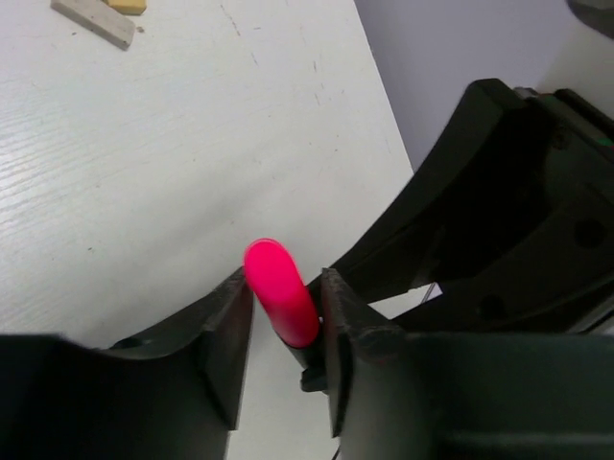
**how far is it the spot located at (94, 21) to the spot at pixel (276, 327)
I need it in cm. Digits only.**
28.1

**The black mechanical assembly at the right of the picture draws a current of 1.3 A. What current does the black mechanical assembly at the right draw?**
1.3 A

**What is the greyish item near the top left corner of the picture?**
It is a small, greyish-beige rectangular block lying on the surface.

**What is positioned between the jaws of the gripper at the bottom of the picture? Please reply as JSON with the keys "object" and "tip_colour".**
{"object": "slender object with a rounded tip and a dark lower part", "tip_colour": "bright pink"}

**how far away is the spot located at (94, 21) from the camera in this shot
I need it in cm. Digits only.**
27.6

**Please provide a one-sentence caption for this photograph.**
A robot gripper works above a pale, marked surface, with black machinery visible at the right.

